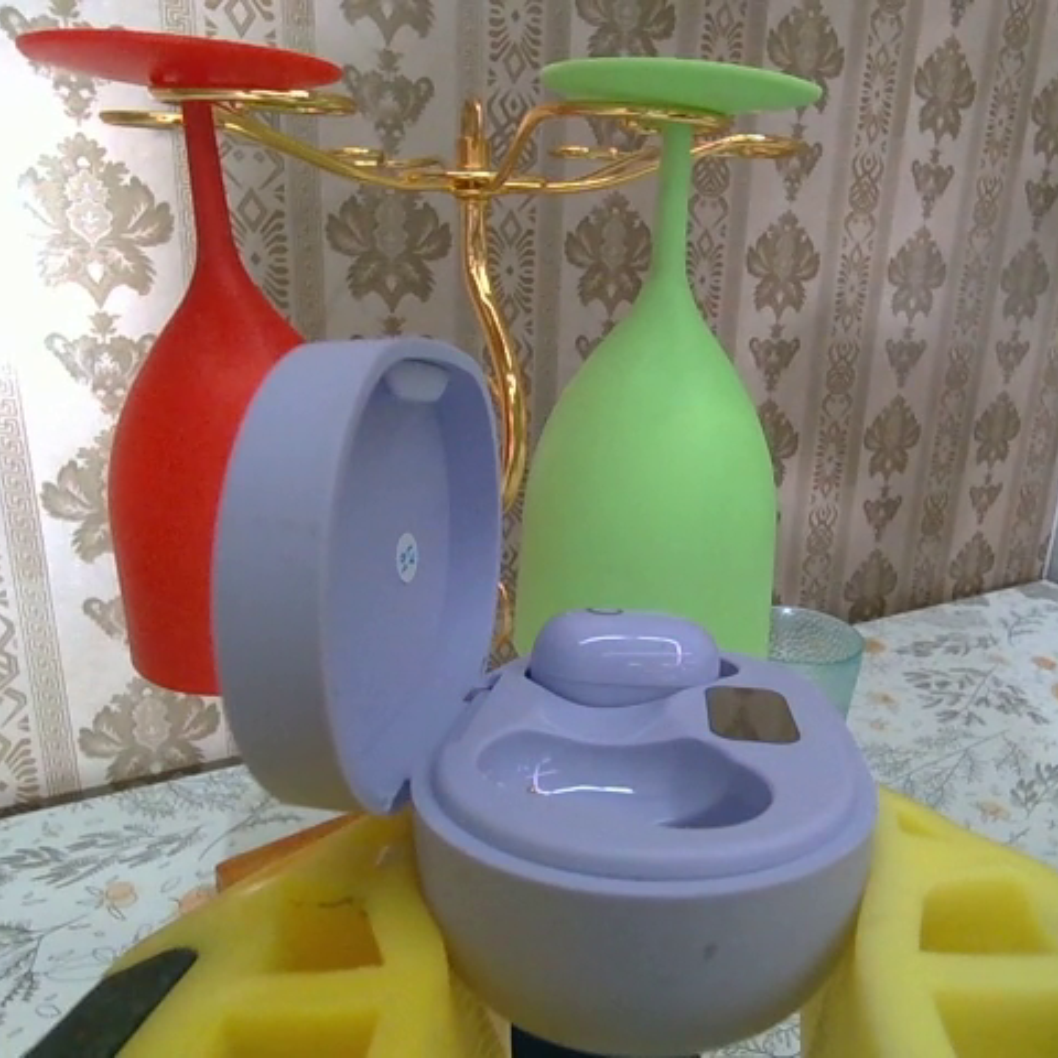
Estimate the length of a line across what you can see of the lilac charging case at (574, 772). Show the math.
True size ≈ 5.7 cm
Opposite edges: (234, 445), (808, 996)
Apparent size = √((808 − 234)² + (996 − 445)²) = 796 px
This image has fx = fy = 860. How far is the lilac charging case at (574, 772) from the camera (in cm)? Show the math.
Depth = focal length × true size ÷ apparent size = 860 × 5.7 ÷ 796 = 6.2 cm
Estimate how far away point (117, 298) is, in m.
0.412
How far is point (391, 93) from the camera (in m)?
0.450
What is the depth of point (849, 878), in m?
0.063
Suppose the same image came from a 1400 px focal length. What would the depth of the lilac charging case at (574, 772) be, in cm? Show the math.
Depth = focal length × true size ÷ apparent size = 1400 × 5.7 ÷ 796 = 10.0 cm
